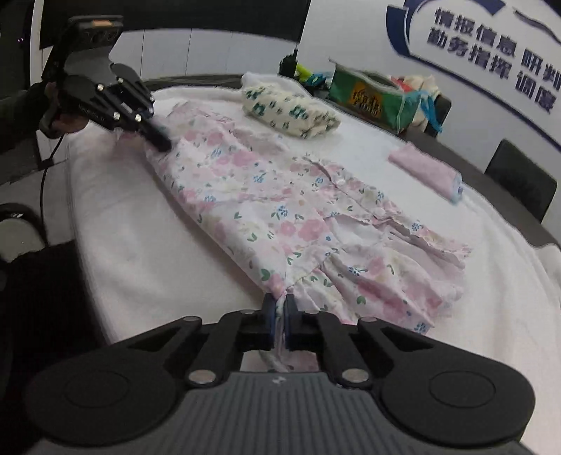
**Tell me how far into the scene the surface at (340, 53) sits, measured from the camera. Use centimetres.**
254.0 cm

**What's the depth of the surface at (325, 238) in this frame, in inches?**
8.4 in

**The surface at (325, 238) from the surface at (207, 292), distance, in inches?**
4.1 in

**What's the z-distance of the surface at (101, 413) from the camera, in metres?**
0.036 m

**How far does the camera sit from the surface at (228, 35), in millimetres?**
1846 mm

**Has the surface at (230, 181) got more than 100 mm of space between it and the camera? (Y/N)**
Y

